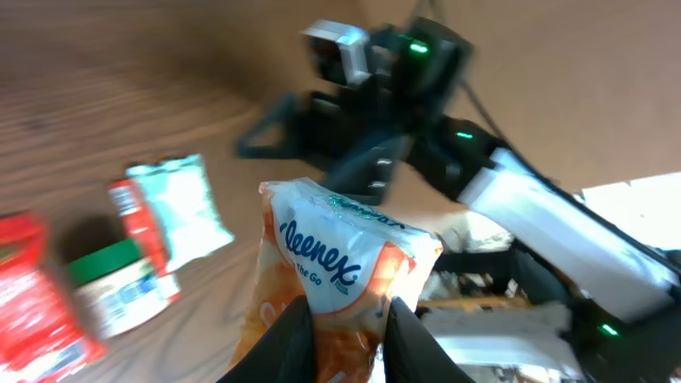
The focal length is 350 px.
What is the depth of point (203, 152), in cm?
49.1
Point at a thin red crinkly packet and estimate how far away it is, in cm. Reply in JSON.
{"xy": [48, 349], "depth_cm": 30.9}
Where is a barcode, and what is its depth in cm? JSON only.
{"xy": [121, 193], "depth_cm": 40.1}
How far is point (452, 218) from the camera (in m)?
1.005
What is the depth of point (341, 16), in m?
0.815
